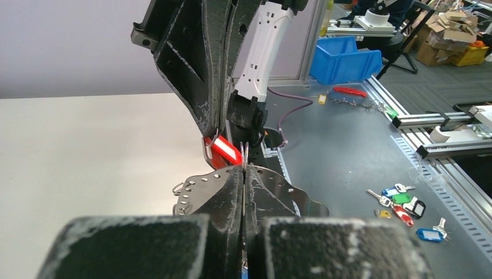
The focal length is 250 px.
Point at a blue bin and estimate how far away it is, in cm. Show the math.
Position in the image: (342, 65)
Endpoints: (312, 62), (381, 57)
Size in the image = √((381 - 312)² + (62 - 57)²) = 69 px
True size ≈ 23.9 cm
Distance = focal length · true size / size in the image = 250 · 23.9 / 69 = 86.6 cm
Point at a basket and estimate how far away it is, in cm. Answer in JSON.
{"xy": [472, 56], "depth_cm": 299.2}
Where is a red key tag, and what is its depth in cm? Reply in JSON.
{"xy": [400, 212], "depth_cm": 53.1}
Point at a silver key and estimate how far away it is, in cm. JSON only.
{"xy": [384, 201], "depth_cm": 54.7}
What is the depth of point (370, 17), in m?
1.236
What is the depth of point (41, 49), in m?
0.704
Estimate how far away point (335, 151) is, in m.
0.656
